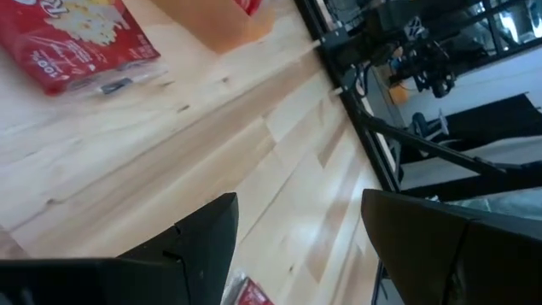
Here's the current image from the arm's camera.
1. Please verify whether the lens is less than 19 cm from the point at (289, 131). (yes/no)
No
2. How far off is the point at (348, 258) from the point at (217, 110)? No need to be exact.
~34 cm
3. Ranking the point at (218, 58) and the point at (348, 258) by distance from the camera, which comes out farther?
The point at (348, 258)
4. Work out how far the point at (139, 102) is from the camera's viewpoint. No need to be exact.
~23 cm
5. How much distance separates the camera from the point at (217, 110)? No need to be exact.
~31 cm
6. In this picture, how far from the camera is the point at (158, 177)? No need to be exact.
~23 cm
